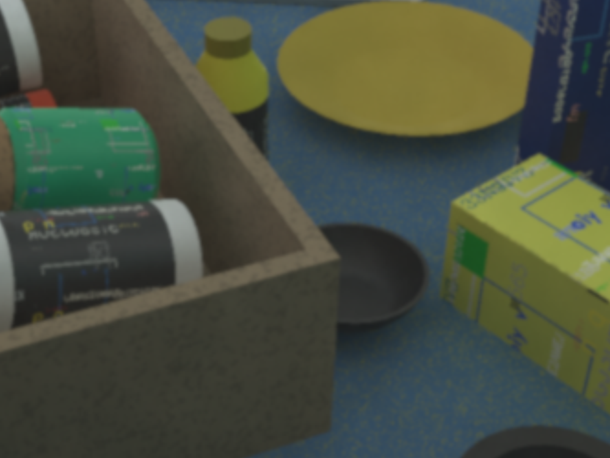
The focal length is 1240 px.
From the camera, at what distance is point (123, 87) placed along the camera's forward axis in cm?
85.2

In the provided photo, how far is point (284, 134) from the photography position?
35.14 inches

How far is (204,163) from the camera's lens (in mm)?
720

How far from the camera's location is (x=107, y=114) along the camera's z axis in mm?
691

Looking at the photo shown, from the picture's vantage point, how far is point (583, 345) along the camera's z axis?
67.6 cm

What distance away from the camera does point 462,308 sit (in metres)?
0.743

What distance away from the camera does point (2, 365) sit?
54.1cm
